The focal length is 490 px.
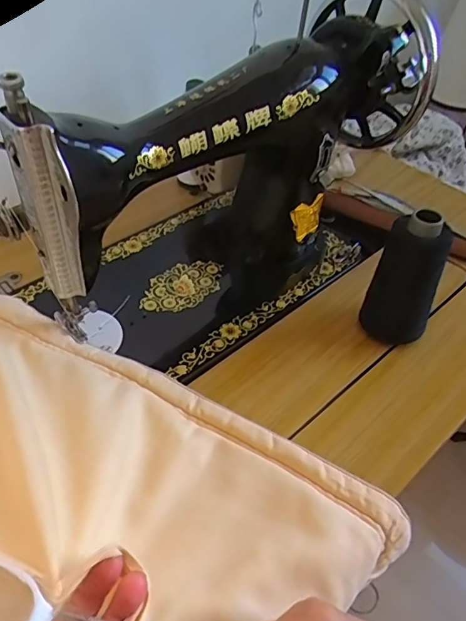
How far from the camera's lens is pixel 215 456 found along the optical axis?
0.335 m

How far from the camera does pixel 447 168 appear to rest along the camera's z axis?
780mm

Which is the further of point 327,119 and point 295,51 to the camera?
point 327,119

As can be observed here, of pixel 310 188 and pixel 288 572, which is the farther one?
pixel 310 188

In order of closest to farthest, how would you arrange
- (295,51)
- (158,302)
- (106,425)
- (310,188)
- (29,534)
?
(29,534), (106,425), (295,51), (158,302), (310,188)

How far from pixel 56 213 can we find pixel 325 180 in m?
0.236

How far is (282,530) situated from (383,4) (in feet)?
1.384

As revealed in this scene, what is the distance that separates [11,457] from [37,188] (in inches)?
6.22

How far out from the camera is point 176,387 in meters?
0.371

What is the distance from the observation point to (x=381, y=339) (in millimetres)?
432

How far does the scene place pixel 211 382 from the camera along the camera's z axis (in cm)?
39.7

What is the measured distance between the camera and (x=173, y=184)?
58.4 centimetres

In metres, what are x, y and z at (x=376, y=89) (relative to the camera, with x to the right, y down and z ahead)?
(0.123, -0.190, 0.430)

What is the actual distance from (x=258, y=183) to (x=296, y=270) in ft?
0.373

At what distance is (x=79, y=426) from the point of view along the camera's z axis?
0.320 metres

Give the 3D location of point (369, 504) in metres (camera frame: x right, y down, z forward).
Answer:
(0.090, 0.128, 0.321)

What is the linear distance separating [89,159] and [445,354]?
0.328m

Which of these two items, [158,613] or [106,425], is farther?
[106,425]

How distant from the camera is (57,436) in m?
0.307

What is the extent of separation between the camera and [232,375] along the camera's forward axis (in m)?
0.405

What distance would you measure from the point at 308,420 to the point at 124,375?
14.6 centimetres

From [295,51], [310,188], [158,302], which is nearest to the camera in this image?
[295,51]

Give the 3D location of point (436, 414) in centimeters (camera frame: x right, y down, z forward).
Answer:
(15.9, 8.1, 38.5)
